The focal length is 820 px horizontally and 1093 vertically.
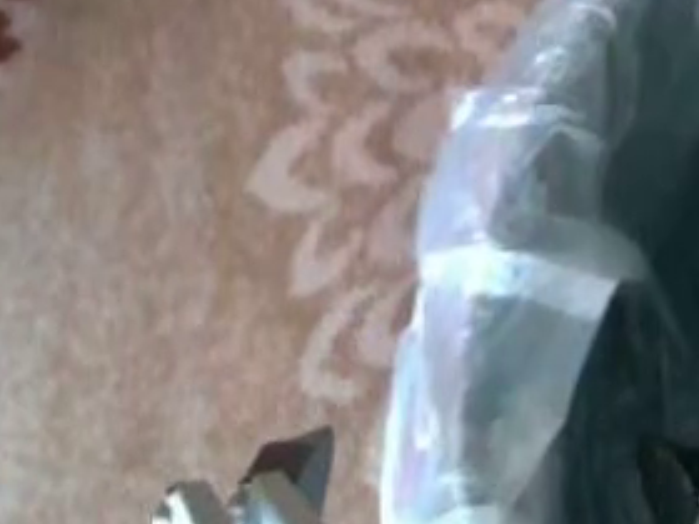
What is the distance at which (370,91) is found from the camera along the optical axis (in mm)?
503

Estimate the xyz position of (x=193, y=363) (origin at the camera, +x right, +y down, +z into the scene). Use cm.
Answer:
(-9.0, 4.3, 49.0)

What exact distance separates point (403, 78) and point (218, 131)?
0.395 feet

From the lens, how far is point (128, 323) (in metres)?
0.508

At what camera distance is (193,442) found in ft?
1.568

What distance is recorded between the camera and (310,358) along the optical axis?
1.547 feet

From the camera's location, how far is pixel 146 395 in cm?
49.3

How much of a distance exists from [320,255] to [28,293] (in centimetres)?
18.7

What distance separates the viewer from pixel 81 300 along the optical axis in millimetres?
520

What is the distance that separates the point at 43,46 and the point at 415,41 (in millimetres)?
260

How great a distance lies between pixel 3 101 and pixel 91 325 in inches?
5.80

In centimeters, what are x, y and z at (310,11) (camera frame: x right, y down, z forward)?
(-2.5, -12.3, 52.8)

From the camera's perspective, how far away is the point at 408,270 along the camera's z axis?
47.0cm

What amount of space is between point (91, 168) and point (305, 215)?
0.491 feet

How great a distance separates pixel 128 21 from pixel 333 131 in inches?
6.47

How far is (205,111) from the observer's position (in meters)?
0.531

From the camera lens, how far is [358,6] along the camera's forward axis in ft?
1.705

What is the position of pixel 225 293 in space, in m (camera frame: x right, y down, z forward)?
(-0.072, 0.013, 0.496)
